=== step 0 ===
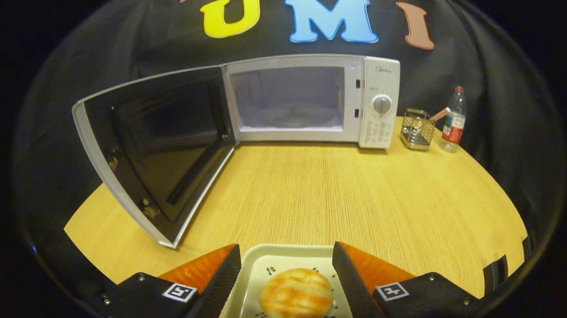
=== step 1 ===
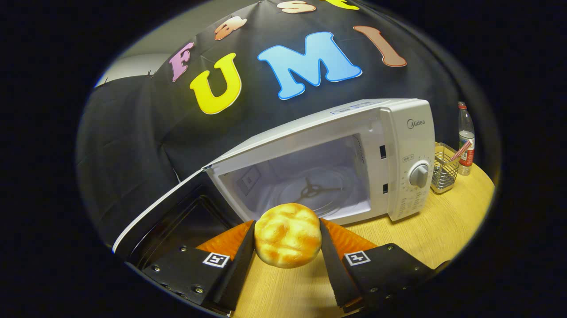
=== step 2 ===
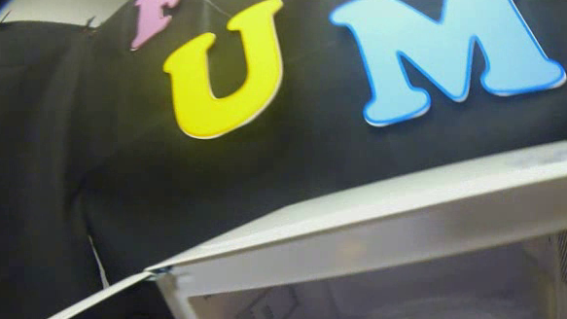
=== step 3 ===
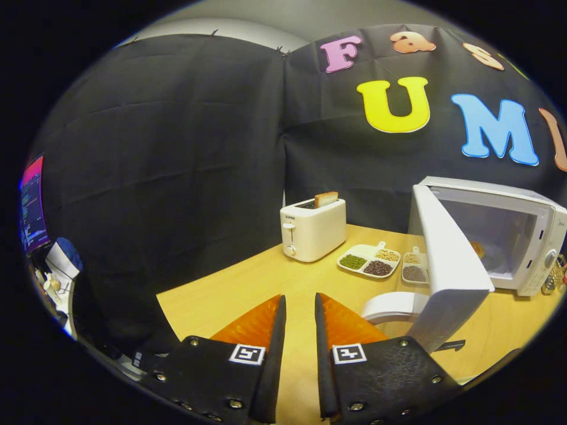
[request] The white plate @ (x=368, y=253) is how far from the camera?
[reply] 50.9 cm.
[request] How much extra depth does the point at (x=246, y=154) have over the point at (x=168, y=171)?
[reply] 20.3 cm.
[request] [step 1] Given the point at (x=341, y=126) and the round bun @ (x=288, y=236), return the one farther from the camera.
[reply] The point at (x=341, y=126).
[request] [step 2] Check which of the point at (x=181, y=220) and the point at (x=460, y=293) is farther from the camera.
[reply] The point at (x=181, y=220).
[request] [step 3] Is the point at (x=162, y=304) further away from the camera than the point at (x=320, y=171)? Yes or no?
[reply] No.
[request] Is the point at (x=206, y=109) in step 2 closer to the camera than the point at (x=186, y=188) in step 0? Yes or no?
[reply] No.
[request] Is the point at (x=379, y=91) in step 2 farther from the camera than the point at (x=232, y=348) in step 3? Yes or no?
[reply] Yes.
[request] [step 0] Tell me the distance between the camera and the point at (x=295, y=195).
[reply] 31.0 cm.
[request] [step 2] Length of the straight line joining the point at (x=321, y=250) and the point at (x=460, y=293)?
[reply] 29.2 cm.
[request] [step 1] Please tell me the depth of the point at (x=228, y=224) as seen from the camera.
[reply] 25.4 cm.
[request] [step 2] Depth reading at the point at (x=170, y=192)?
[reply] 68.0 cm.
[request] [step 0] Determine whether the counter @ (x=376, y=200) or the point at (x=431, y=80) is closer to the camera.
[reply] The counter @ (x=376, y=200).
